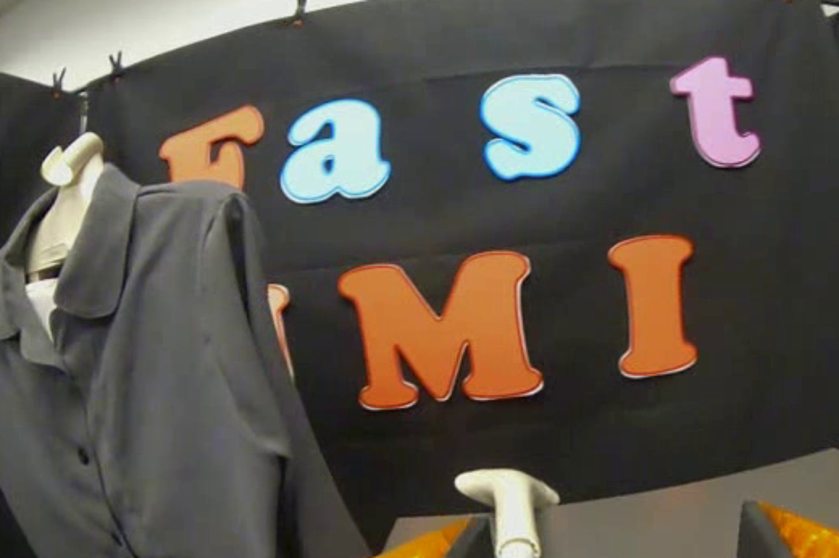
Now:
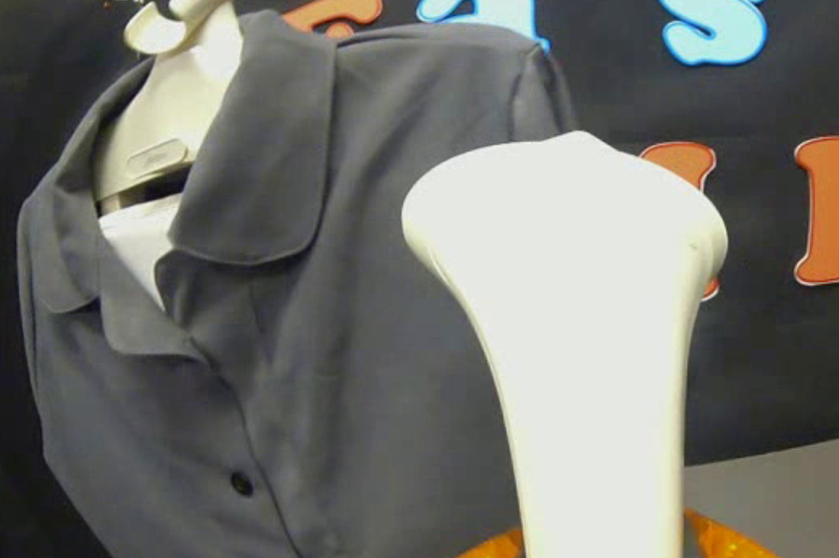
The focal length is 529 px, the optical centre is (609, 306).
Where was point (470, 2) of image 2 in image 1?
[329, 127]
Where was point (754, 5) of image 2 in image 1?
[568, 116]
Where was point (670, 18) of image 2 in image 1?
[491, 136]
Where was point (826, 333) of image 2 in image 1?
[660, 421]
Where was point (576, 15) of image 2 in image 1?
[413, 138]
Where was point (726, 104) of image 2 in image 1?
[543, 212]
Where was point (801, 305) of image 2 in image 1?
[630, 397]
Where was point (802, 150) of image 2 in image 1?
[616, 252]
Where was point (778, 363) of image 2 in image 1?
[611, 449]
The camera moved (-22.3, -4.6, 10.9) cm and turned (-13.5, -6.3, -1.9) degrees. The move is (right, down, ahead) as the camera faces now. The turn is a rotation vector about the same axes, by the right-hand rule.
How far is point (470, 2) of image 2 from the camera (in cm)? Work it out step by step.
Match in image 1: (329, 127)
Lens distortion: too large to triangulate
Depth ≈ 76.3 cm
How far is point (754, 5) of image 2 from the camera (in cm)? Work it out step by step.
Match in image 1: (568, 116)
Lens distortion: too large to triangulate
Depth ≈ 82.0 cm
